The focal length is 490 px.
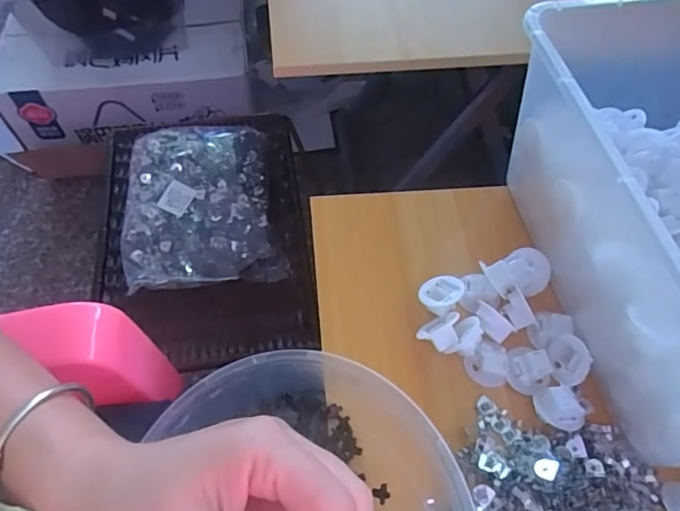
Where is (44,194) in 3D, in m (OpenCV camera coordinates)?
(-0.621, -0.128, 1.038)

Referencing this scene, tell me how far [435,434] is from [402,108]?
982 mm

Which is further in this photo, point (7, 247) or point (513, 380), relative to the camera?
point (7, 247)

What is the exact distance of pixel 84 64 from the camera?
0.920 metres

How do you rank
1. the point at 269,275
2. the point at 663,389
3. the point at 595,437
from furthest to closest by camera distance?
the point at 269,275
the point at 595,437
the point at 663,389

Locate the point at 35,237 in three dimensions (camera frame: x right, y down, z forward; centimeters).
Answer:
(-60.7, -3.6, 98.7)

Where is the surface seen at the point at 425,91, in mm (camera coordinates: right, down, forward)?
(193, -368, 1113)

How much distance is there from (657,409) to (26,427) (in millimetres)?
327

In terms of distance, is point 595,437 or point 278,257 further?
point 278,257

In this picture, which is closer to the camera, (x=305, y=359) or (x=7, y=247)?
(x=305, y=359)

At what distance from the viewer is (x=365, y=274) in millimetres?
407

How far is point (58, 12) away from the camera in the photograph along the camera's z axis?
2.902 feet

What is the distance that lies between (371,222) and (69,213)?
82.5 cm

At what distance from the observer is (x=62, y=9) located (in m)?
0.878

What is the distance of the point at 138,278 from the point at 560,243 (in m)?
0.405

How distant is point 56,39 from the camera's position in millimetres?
915

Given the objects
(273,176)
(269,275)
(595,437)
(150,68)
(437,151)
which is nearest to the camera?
(595,437)

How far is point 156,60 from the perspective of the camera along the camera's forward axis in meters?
0.927

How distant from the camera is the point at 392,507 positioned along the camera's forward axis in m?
0.293

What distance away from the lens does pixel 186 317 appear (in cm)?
56.6

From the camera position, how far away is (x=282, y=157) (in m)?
0.686

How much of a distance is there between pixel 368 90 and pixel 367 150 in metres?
0.142

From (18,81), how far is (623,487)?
1092 millimetres
